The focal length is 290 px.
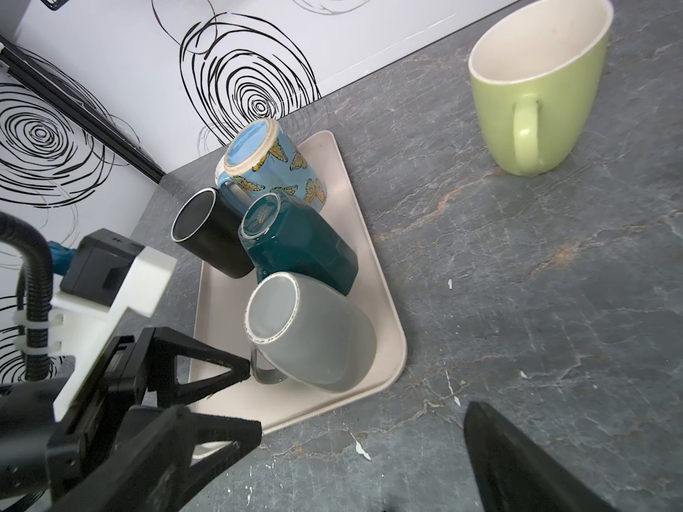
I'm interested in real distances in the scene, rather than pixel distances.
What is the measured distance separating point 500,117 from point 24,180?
2.988 feet

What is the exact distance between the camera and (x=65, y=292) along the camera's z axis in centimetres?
13.8

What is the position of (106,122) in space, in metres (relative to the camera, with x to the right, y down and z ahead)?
(-0.632, -0.337, 0.736)

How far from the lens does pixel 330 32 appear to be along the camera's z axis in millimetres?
497

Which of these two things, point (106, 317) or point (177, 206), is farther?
point (177, 206)

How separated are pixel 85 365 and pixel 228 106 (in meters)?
0.642

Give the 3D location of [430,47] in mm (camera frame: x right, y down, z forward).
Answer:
(135, -301, 446)

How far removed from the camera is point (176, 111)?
681mm

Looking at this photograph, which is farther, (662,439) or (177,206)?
(177,206)

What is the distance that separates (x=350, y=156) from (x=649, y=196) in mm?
306

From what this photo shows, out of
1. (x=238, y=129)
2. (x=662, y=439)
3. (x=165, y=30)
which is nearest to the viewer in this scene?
(x=662, y=439)

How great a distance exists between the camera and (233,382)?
9.41 inches

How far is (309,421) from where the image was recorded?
0.264m

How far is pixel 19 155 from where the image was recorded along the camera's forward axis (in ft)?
1.958

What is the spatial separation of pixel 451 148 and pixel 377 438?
29.0 centimetres

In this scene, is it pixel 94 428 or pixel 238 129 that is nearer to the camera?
pixel 94 428

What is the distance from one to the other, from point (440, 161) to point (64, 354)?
35.5 cm

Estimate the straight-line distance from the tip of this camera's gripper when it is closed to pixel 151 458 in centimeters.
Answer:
4.9

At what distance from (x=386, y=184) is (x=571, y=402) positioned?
25.4 cm

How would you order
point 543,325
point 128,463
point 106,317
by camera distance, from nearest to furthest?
point 128,463, point 106,317, point 543,325

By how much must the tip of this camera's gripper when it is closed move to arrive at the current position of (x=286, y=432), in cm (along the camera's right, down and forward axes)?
(-4.7, 10.6, 17.5)

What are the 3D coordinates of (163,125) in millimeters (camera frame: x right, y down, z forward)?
(-466, -319, 722)

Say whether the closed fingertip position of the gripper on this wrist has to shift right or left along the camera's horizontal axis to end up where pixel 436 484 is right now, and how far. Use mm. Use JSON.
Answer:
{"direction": "right", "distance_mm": 71}

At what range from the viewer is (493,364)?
21.8 centimetres

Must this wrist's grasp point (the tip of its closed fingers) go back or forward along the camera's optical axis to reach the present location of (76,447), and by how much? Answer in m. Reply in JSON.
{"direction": "forward", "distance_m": 0.034}

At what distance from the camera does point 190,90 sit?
0.633 meters

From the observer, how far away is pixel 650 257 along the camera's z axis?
0.673ft
